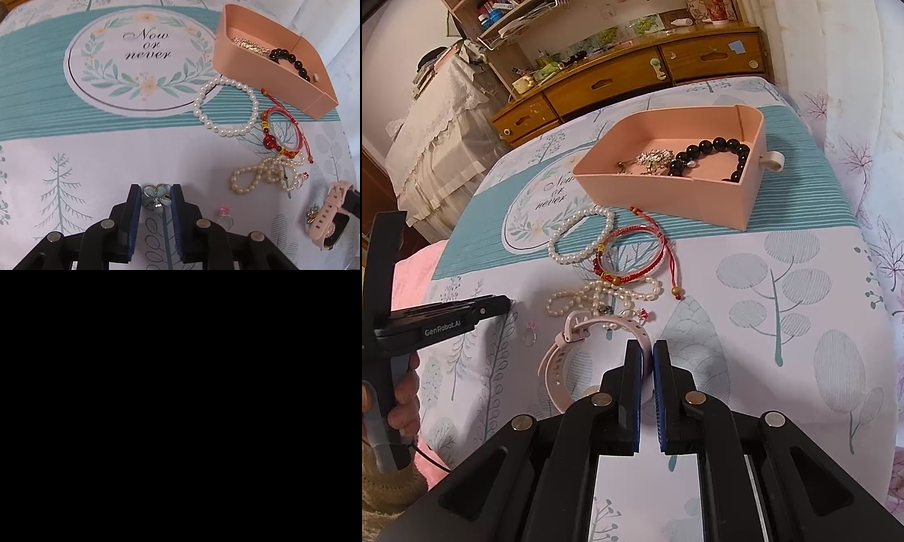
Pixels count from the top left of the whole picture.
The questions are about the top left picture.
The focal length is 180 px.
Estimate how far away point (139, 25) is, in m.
0.21
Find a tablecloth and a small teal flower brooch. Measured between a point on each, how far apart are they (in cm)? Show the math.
Tablecloth: pixel (44, 137), depth ≈ 14.8 cm
Small teal flower brooch: pixel (156, 199), depth ≈ 13.5 cm
Offset in the image plane ≈ 11.8 cm
Depth offset = 14.8 - 13.5 = 1.3 cm
Straight-line distance = sqrt(offset in the image plane^2 + depth offset^2) = sqrt(11.8^2 + 1.3^2) = 11.9 cm
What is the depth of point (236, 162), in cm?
15.2
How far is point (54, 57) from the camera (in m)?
0.19
